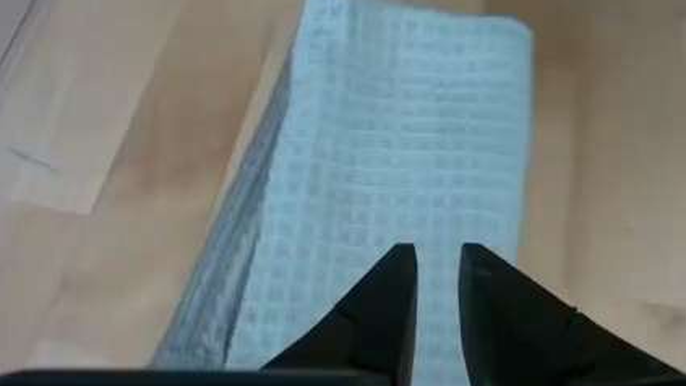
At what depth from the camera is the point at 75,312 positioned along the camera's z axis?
0.20 metres

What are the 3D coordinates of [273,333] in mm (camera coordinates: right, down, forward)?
(-23, 47, 180)

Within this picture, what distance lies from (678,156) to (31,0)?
30.2 centimetres

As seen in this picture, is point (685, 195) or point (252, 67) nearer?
point (685, 195)

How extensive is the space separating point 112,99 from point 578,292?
209 mm

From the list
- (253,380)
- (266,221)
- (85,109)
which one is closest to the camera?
(253,380)

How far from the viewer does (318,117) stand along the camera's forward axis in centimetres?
21.0

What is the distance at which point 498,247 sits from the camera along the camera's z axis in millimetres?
184

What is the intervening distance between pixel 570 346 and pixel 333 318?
31 millimetres

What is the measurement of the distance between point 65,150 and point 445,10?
17.7cm

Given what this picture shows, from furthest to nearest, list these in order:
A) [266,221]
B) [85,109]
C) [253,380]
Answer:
[85,109] → [266,221] → [253,380]

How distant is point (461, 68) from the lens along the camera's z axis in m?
0.21

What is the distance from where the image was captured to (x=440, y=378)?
171mm

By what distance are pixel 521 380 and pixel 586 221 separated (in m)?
0.15

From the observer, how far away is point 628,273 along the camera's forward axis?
19.3 centimetres

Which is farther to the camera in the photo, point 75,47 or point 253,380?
point 75,47

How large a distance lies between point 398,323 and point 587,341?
0.94 inches

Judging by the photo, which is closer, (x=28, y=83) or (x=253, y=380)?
(x=253, y=380)

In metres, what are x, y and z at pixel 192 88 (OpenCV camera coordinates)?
(-0.065, -0.046, 0.235)

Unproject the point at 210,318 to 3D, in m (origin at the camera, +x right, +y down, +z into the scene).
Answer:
(-0.047, 0.045, 0.195)

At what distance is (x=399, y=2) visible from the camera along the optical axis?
9.66 inches

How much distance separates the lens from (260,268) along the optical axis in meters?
0.19

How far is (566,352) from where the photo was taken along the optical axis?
6.0cm
